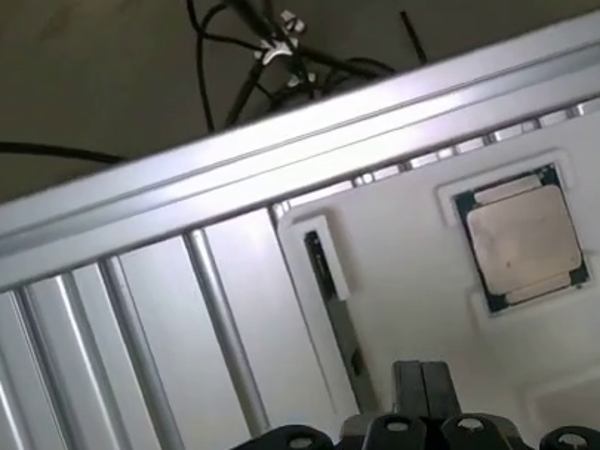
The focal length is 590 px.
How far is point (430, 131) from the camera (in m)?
0.263
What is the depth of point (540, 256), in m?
0.243
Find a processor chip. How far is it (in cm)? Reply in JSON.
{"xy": [516, 219], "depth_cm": 24.3}
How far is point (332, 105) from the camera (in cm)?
26.2
